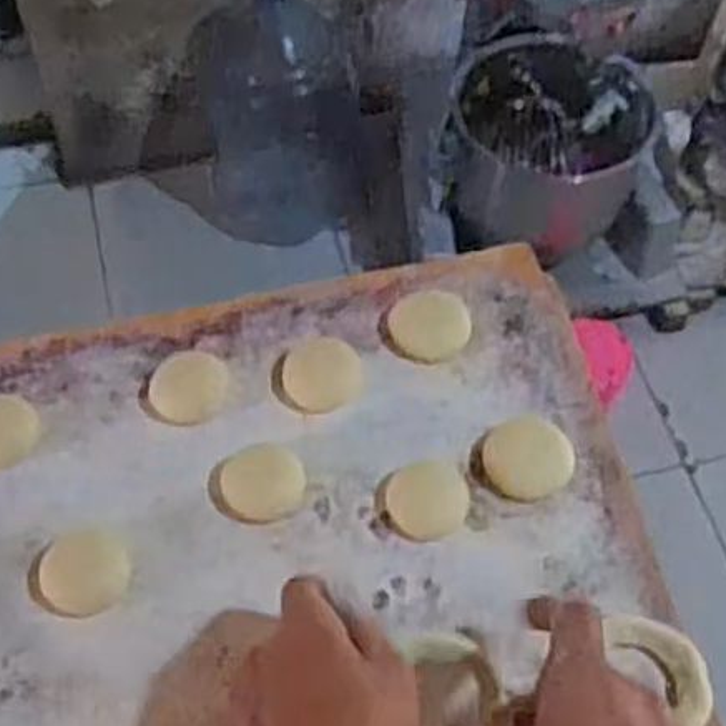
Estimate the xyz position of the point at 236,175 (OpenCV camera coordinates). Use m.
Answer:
(-0.222, -0.329, 1.890)

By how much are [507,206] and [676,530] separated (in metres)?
0.539

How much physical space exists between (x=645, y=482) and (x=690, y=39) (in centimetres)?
79.2

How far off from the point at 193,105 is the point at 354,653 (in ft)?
5.105

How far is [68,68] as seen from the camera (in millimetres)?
1809

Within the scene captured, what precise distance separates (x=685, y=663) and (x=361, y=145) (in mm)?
1487

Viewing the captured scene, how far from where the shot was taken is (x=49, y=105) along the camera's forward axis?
184.8 cm

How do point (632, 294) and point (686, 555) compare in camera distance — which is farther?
point (632, 294)

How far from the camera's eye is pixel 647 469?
1.622 m

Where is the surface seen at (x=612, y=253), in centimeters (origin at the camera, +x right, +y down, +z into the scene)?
(39.0, -17.1, 172.4)

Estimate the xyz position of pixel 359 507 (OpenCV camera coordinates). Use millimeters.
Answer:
(-2, 73, 543)

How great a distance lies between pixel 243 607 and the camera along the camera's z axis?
1.677 ft

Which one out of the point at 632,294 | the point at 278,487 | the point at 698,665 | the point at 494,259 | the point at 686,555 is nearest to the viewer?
the point at 698,665

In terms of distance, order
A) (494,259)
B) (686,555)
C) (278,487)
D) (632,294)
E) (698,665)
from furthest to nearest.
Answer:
(632,294)
(686,555)
(494,259)
(278,487)
(698,665)

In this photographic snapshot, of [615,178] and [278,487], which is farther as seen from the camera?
[615,178]

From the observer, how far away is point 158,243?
1.945 meters

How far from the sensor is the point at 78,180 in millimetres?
1927

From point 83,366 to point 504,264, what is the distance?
0.247 meters

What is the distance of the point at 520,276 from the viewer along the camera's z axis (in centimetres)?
62.6

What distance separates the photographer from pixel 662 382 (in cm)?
171.7

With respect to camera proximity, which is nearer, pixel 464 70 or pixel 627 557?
pixel 627 557

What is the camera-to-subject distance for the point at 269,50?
5.794 ft

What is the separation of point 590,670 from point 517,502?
152 mm
